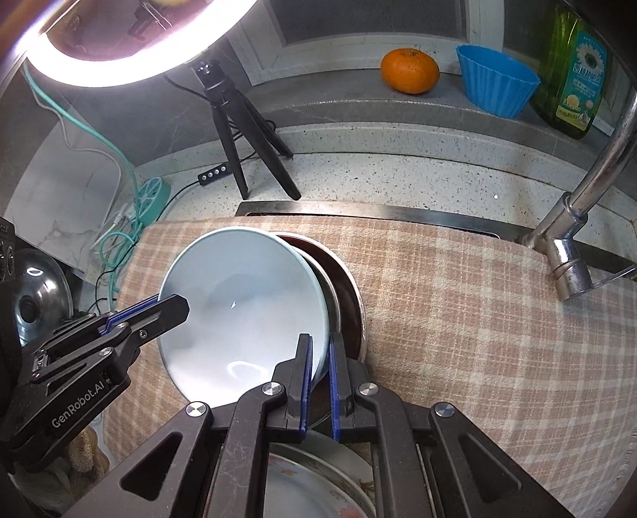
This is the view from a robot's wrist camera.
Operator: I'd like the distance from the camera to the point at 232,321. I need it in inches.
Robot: 6.1 inches, roughly.
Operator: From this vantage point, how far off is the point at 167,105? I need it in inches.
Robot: Somewhere near 11.0 inches.
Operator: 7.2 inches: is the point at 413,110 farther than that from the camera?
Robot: Yes
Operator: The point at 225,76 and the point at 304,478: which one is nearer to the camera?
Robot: The point at 304,478 is in front.
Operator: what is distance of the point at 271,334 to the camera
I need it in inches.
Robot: I'd say 5.8 inches.
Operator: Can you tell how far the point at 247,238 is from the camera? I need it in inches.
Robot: The camera is 5.3 inches from the point at 247,238.
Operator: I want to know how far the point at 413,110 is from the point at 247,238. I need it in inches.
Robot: The distance is about 10.5 inches.
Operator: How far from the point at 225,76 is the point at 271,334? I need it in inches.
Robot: About 9.9 inches.
